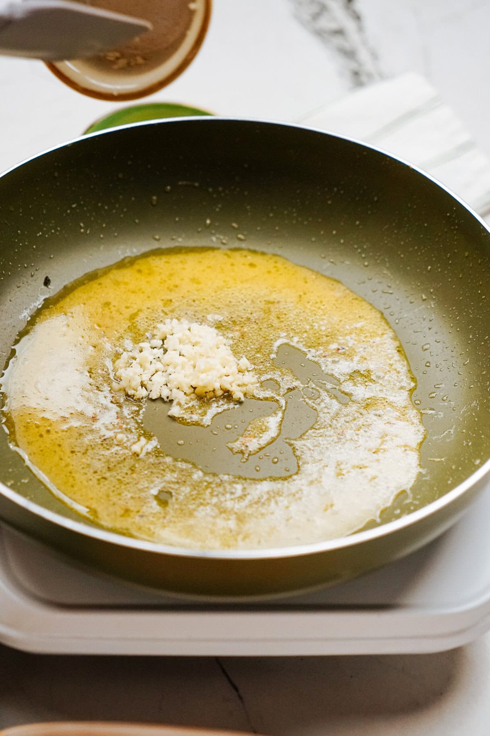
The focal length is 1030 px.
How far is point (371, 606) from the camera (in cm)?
38.3
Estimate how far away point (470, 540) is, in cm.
40.3
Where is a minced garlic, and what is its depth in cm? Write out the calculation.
Pixel: (183, 366)
Opposite edges: (114, 365), (250, 366)
Span in the image = sqrt((250 - 114)**2 + (366 - 365)**2) = 136 px
Actual span ~ 6.2 cm
Depth = focal length * actual span / span in the image = 1030 * 6.2 / 136 = 47.0 cm
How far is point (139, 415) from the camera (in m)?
0.457
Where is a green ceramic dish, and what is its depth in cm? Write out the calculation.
Pixel: (145, 114)
Opposite edges: (83, 132), (212, 113)
Span in the image = sqrt((212 - 83)**2 + (132 - 113)**2) = 130 px
Actual span ~ 7.3 cm
Depth = focal length * actual span / span in the image = 1030 * 7.3 / 130 = 57.8 cm
